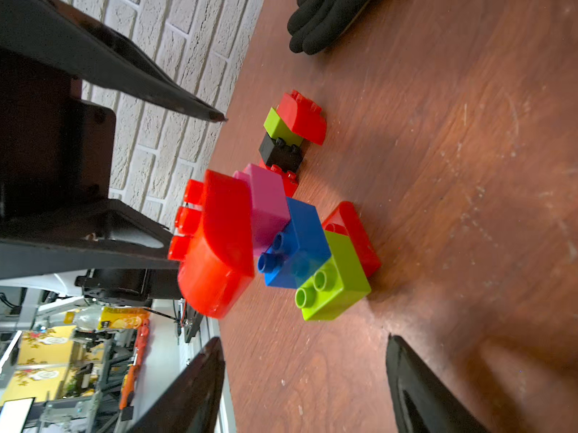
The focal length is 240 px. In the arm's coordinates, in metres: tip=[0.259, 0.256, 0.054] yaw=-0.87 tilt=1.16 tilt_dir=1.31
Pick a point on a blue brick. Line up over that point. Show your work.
Blue brick: at (303, 243)
Going straight down, the gripper lands at: (384, 344)
Offset right in the picture: about -0.001 m
Offset up in the picture: about 0.040 m
Picture right, in the arm's axes = (cos(yaw), sin(yaw)) = (cos(-0.87), sin(-0.87)) = (0.645, -0.764)
Picture up, in the arm's axes = (-sin(yaw), cos(yaw)) = (0.764, 0.645)
Move = offset right * picture right + offset up * picture up = -0.001 * (0.645, -0.764) + 0.040 * (0.764, 0.645) = (0.030, 0.027) m
New position = tip + move = (0.259, 0.256) + (0.030, 0.027) = (0.289, 0.283) m
Length of the move = sqrt(0.030^2 + 0.027^2) = 0.040 m
Already lined up (within 0.02 m)? 0.040 >= 0.02, so no
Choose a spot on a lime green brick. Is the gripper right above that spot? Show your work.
Lime green brick: at (336, 284)
Going straight down, the gripper lands at: (384, 344)
Offset right in the picture: about 0.002 m
Offset up in the picture: about 0.024 m
Picture right, in the arm's axes = (cos(yaw), sin(yaw)) = (cos(-0.87), sin(-0.87)) = (0.645, -0.764)
Picture up, in the arm's axes = (-sin(yaw), cos(yaw)) = (0.764, 0.645)
Move = offset right * picture right + offset up * picture up = 0.002 * (0.645, -0.764) + 0.024 * (0.764, 0.645) = (0.020, 0.014) m
New position = tip + move = (0.259, 0.256) + (0.020, 0.014) = (0.279, 0.270) m
Length of the move = sqrt(0.020^2 + 0.014^2) = 0.024 m
Lined up (within 0.02 m)? 0.024 >= 0.02, so no
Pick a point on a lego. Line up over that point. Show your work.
Lego: at (277, 246)
Going straight down, the gripper lands at: (384, 344)
Offset right in the picture: about -0.013 m
Offset up in the picture: about 0.040 m
Picture right, in the arm's axes = (cos(yaw), sin(yaw)) = (cos(-0.87), sin(-0.87)) = (0.645, -0.764)
Picture up, in the arm's axes = (-sin(yaw), cos(yaw)) = (0.764, 0.645)
Move = offset right * picture right + offset up * picture up = -0.013 * (0.645, -0.764) + 0.040 * (0.764, 0.645) = (0.022, 0.036) m
New position = tip + move = (0.259, 0.256) + (0.022, 0.036) = (0.281, 0.292) m
Length of the move = sqrt(0.022^2 + 0.036^2) = 0.042 m
Already lined up (within 0.02 m)? 0.042 >= 0.02, so no
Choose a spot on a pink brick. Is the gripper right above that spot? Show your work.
Pink brick: at (268, 202)
Going straight down, the gripper lands at: (384, 344)
Offset right in the picture: about -0.007 m
Offset up in the picture: about 0.057 m
Picture right, in the arm's axes = (cos(yaw), sin(yaw)) = (cos(-0.87), sin(-0.87)) = (0.645, -0.764)
Picture up, in the arm's axes = (-sin(yaw), cos(yaw)) = (0.764, 0.645)
Move = offset right * picture right + offset up * picture up = -0.007 * (0.645, -0.764) + 0.057 * (0.764, 0.645) = (0.039, 0.042) m
New position = tip + move = (0.259, 0.256) + (0.039, 0.042) = (0.298, 0.298) m
Length of the move = sqrt(0.039^2 + 0.042^2) = 0.057 m
Lined up (within 0.02 m)? 0.057 >= 0.02, so no
